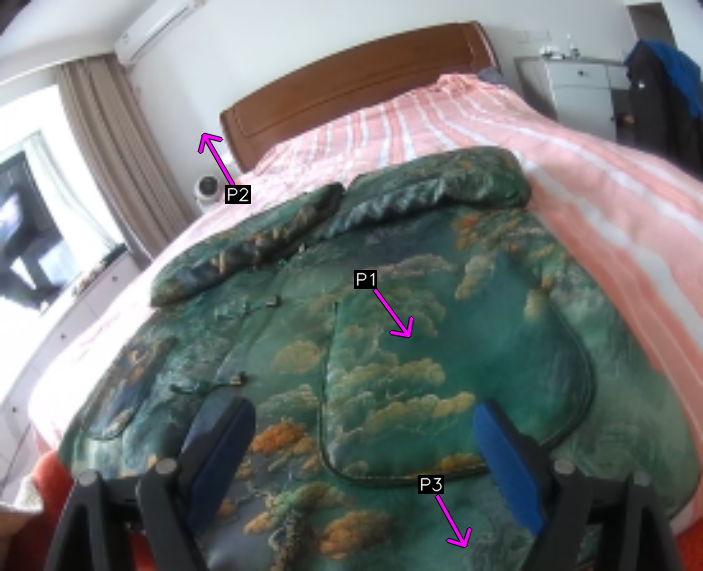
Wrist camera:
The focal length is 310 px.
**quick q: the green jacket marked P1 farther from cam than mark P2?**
nope

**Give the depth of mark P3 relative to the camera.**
0.084 m

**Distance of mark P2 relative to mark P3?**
2.501 m

